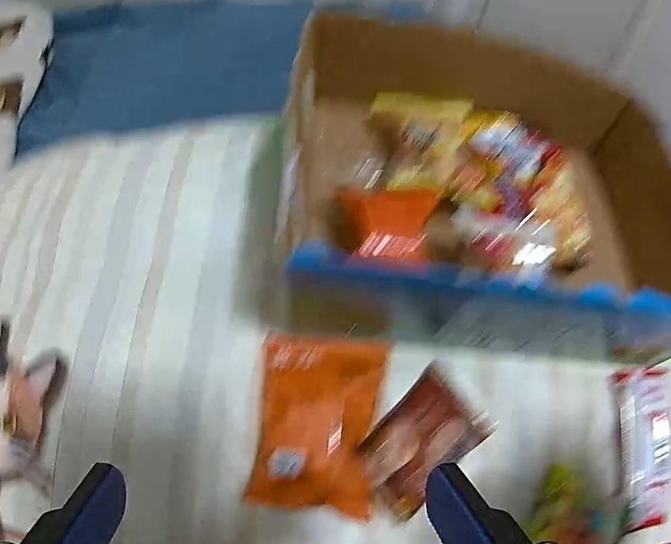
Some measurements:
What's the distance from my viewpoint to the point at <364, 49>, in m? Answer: It's roughly 0.324 m from the lens.
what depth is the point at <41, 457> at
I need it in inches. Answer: Close to 8.3 in.
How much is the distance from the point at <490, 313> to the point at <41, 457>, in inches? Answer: It's about 11.7 in.
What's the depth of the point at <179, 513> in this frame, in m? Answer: Estimated at 0.209 m.
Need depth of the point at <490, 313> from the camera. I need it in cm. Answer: It's roughly 20.8 cm from the lens.
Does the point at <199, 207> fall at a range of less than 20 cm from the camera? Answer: no
